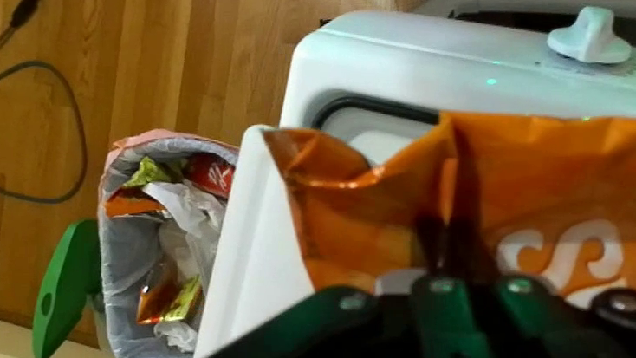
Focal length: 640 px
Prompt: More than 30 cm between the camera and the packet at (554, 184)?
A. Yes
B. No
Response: B.

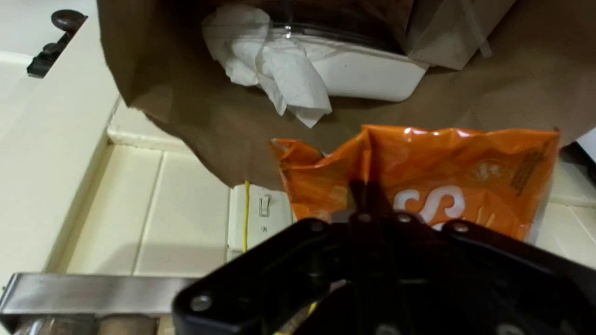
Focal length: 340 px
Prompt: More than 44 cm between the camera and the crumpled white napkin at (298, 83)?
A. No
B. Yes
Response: A.

